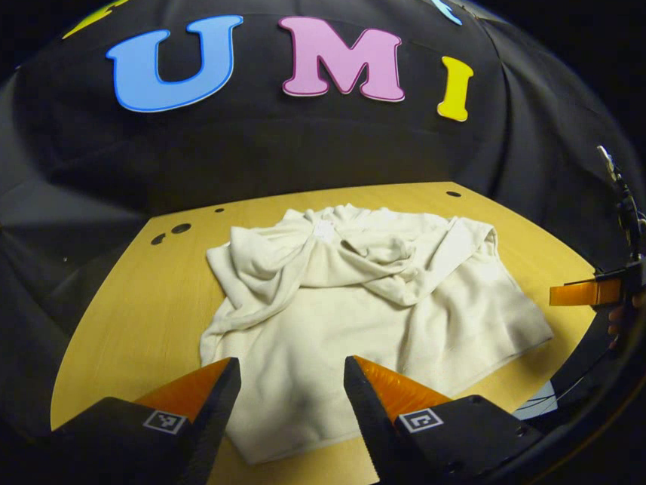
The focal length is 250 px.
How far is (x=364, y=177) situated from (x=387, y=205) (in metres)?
0.17

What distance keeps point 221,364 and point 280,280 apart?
18.0 centimetres

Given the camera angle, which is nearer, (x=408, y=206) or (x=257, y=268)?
(x=257, y=268)

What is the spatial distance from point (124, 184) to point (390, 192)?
2.587 feet

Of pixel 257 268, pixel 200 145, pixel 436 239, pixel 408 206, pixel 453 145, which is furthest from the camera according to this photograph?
pixel 453 145

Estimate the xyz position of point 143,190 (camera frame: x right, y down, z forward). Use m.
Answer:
(-0.500, -0.178, 0.531)

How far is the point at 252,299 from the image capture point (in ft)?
0.97

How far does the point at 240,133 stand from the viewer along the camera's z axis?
1.737ft

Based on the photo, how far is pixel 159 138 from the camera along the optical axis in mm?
450

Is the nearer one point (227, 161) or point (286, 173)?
point (227, 161)

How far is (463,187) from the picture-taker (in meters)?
0.81

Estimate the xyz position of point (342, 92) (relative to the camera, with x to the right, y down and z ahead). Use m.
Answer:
(0.067, -0.448, 0.522)

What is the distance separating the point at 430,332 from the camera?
0.24 m

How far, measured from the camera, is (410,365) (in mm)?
205

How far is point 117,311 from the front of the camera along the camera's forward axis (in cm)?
27.8

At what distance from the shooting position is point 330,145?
2.075ft

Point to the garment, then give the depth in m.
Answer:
(367, 317), 0.283 m

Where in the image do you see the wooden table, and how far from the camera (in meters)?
[141, 317], 0.275 meters

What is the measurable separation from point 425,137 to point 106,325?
98.5 centimetres
